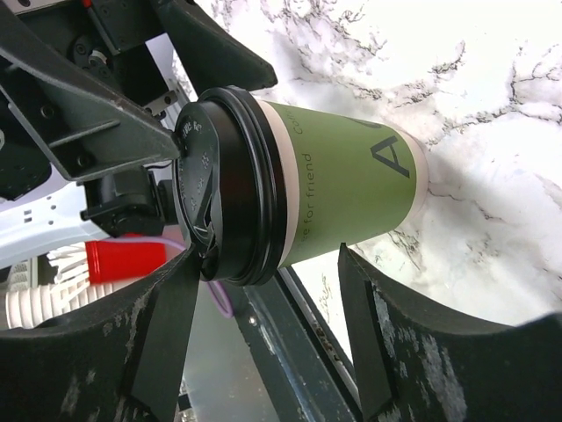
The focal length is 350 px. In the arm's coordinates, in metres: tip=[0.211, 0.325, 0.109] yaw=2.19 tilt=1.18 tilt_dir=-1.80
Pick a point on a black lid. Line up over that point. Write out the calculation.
Black lid: pixel (229, 185)
Spot straight below the gripper: (269, 258)
Gap right in the image ≈ 0.016 m, after correcting for the viewing angle (in raw pixels, the point is left of the landing spot)
Gap up in the image ≈ 0.033 m
Image right, in the arm's axes = (cos(yaw), sin(yaw)) = (cos(2.19), sin(2.19)) = (-0.580, 0.814)
Image up, in the arm's axes = (-sin(yaw), cos(yaw)) = (-0.814, -0.580)
Move = gap right × image right + gap up × image up = 0.016 × (-0.580, 0.814) + 0.033 × (-0.814, -0.580) = (-0.036, -0.006) m
Target = tip + move = (0.211, 0.325) + (-0.036, -0.006) = (0.175, 0.319) m
Distance to move = √((-0.036)² + (-0.006)²) = 0.036 m
Lined up before the move (within 0.02 m)? 0.036 ≥ 0.02, so no
